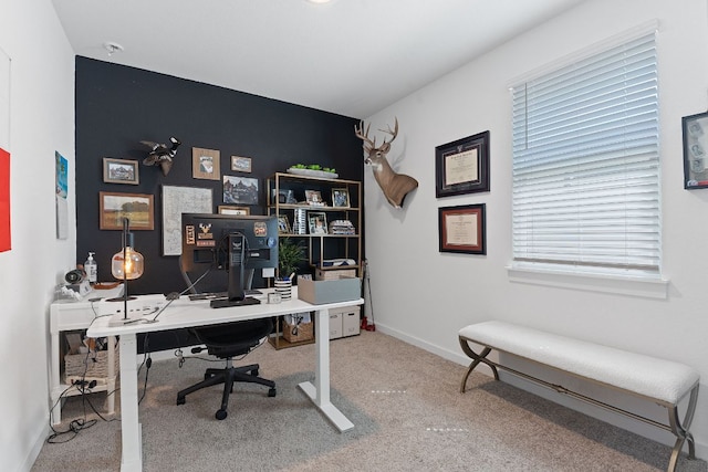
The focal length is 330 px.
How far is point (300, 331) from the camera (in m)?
3.641
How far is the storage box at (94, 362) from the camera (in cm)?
223.1
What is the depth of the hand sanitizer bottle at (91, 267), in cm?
284.0
